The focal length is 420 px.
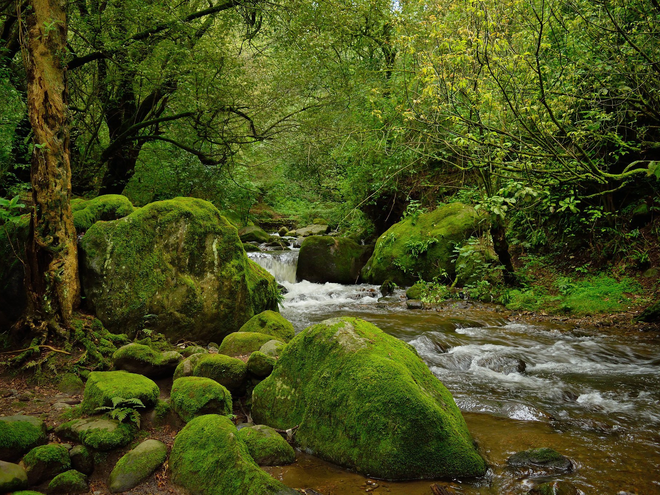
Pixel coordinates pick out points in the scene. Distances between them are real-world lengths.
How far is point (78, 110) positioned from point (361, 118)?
7.31m

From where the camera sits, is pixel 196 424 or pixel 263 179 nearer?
pixel 196 424

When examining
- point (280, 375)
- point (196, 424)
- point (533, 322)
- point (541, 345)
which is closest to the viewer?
point (196, 424)

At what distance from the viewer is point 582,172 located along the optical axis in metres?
7.20

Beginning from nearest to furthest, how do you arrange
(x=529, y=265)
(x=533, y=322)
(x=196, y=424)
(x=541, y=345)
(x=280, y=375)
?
(x=196, y=424) → (x=280, y=375) → (x=541, y=345) → (x=533, y=322) → (x=529, y=265)

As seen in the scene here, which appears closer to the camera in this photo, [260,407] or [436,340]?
[260,407]

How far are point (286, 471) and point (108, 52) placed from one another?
7.74m

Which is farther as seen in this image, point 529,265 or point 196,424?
point 529,265

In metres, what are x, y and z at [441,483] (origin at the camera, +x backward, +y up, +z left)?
(-3.38, -1.88, -0.89)

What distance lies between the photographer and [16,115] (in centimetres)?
720

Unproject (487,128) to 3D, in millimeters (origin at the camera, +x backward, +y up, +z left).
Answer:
(-6260, 1749, -2317)

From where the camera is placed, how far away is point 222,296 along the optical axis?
6.71m

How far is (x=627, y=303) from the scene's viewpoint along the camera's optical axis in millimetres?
8557

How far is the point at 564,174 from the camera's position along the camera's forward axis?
720cm

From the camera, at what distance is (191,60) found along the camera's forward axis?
8.06m

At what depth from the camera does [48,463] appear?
3143mm

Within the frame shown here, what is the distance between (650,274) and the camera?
8839mm

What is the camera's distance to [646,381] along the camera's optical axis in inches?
222

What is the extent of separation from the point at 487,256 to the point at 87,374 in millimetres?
9549

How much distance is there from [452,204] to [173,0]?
916 centimetres

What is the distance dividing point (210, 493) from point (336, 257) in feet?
36.8

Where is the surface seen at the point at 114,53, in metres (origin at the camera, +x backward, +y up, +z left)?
(-7.78, 3.63, 4.03)

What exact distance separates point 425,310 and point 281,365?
6366 millimetres
